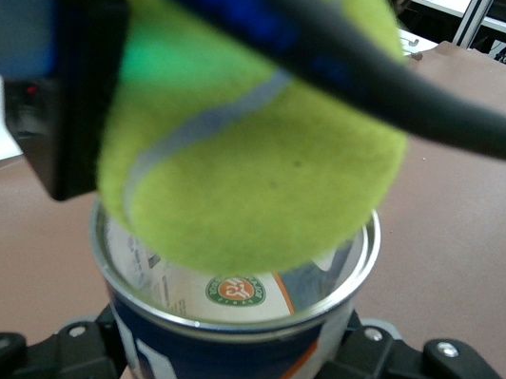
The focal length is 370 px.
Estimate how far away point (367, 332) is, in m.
0.12
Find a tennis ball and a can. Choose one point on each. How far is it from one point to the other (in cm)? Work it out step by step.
Tennis ball: at (235, 168), depth ≈ 7.6 cm
Can: at (200, 331), depth ≈ 8.8 cm
Gap across the image ≈ 4.0 cm
Depth gap = 8.8 - 7.6 = 1.2 cm
Total distance = √(gap across the image² + depth gap²) = √(4.0² + 1.2²) = 4.2 cm
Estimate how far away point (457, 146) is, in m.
0.08
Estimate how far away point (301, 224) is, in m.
0.08
